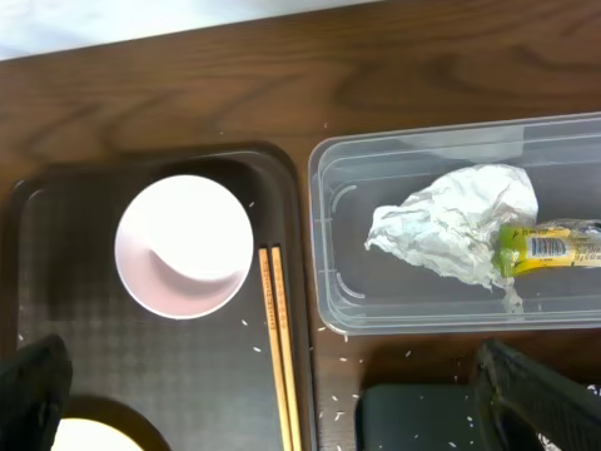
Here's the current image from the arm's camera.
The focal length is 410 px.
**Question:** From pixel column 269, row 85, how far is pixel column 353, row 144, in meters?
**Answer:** The distance is about 0.156 m.

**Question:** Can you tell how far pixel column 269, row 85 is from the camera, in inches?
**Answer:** Approximately 15.7 in.

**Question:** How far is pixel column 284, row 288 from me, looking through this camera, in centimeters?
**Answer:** 36.9 cm, roughly.

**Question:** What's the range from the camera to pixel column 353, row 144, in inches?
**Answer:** Close to 11.2 in.

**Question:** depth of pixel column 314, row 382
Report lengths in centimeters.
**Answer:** Pixel column 314, row 382 sits about 36.3 cm away.

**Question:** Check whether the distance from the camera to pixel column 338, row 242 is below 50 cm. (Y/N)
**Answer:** Y.

